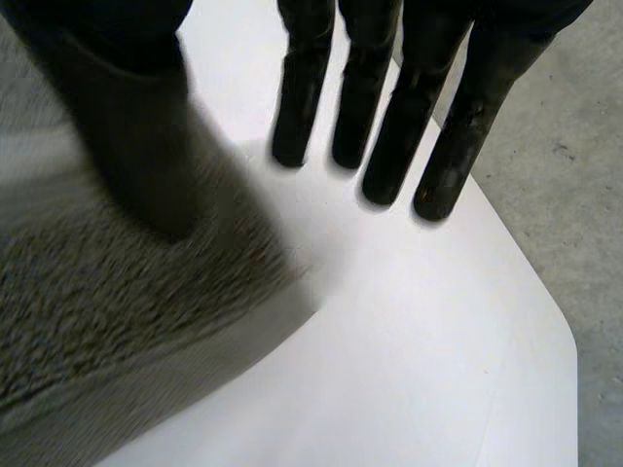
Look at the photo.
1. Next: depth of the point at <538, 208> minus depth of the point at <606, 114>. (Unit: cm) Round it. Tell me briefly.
Around 7 centimeters deeper.
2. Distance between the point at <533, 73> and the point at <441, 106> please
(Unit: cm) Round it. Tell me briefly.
Looks like 11 centimeters.
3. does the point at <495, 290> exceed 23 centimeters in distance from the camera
Yes
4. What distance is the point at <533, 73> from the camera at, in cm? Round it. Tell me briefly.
Its depth is about 46 centimeters.
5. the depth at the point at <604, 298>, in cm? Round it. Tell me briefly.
Close to 50 centimeters.
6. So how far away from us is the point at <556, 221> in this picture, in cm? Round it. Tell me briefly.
Roughly 50 centimeters from the viewpoint.
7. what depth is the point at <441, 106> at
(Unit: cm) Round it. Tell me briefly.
Roughly 53 centimeters.
